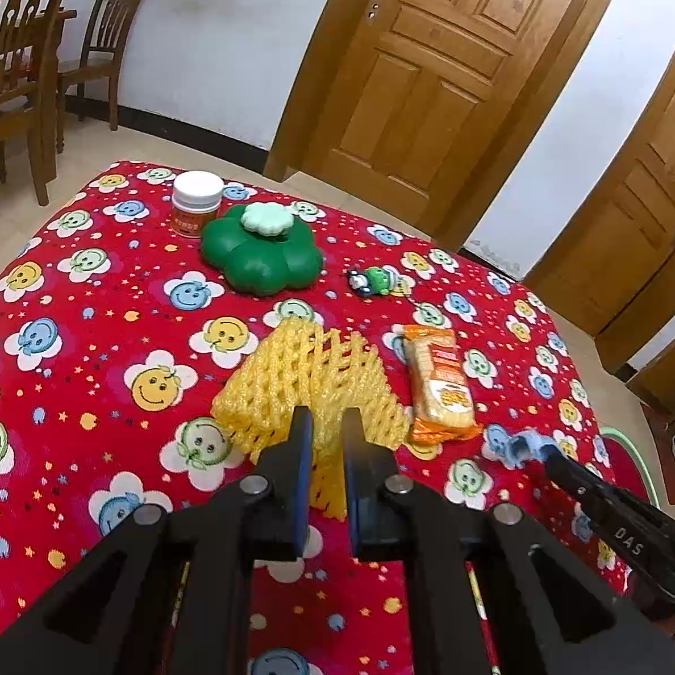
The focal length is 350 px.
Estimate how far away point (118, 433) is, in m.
0.145
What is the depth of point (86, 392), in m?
0.149
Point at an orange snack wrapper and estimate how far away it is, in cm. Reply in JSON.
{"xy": [441, 394], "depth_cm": 21.1}
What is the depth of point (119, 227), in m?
0.235
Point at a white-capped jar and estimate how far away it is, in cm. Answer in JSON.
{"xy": [198, 191], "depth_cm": 23.4}
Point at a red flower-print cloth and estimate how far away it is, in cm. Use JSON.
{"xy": [40, 371], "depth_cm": 14.2}
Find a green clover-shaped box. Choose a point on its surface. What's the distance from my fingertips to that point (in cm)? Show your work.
Where the fingertips would meet: pixel (330, 419), depth ≈ 13.1 cm
Green clover-shaped box: pixel (261, 265), depth ≈ 23.3 cm
Ahead = object depth − fingertip depth = 23.3 − 13.1 = 10.2 cm
Right of the fingertips ≈ -4.8 cm
Down from the fingertips ≈ -7.7 cm
Total distance = √(ahead² + right² + down²) = √(10.2² + (-4.8)² + (-7.7)²) = 13.7 cm
